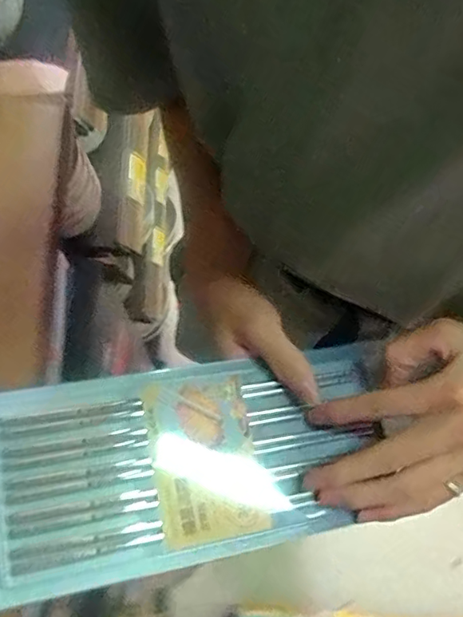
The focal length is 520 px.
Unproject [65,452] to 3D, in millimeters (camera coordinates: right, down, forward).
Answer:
(-97, 85, 295)

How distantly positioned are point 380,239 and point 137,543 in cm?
22.6

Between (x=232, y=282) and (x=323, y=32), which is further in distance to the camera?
(x=232, y=282)

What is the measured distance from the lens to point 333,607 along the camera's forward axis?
1.171m

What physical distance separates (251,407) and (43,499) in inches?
5.37

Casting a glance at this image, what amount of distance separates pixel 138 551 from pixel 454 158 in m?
0.262

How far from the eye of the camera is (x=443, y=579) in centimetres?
127.4

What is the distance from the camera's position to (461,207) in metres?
0.281

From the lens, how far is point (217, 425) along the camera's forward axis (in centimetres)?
32.2

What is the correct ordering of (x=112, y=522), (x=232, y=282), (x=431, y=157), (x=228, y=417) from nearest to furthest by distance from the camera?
(x=431, y=157) < (x=112, y=522) < (x=228, y=417) < (x=232, y=282)

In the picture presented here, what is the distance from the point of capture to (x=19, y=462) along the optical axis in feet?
0.938

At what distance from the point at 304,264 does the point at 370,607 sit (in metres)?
1.099

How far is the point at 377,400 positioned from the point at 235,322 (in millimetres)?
104

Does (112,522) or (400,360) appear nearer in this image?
(112,522)

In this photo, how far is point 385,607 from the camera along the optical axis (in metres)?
1.188

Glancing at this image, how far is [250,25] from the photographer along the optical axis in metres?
0.265

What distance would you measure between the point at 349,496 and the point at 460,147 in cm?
20.2

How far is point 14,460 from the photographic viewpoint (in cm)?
28.6

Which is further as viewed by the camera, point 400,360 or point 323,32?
point 400,360

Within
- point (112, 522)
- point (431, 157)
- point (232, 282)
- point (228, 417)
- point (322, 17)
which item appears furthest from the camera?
point (232, 282)

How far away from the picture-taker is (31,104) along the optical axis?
0.388m

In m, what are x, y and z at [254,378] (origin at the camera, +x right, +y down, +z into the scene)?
(0.014, 0.047, 0.343)

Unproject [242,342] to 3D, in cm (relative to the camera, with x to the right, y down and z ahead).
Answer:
(0.7, 2.3, 35.4)
